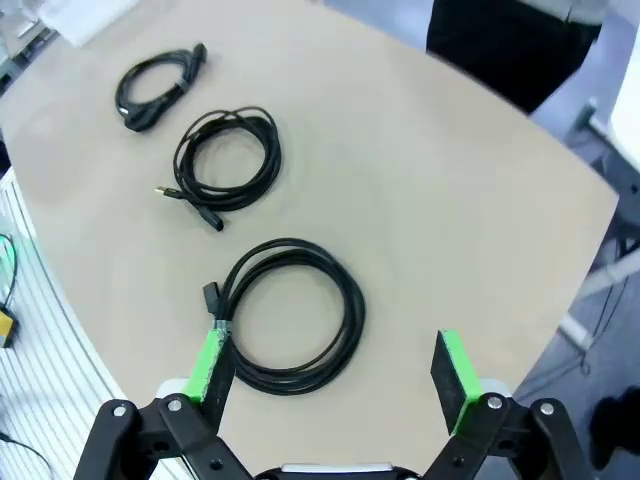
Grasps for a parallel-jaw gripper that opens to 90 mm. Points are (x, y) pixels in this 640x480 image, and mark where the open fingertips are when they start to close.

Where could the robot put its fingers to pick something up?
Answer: [[170, 179], [204, 173]]

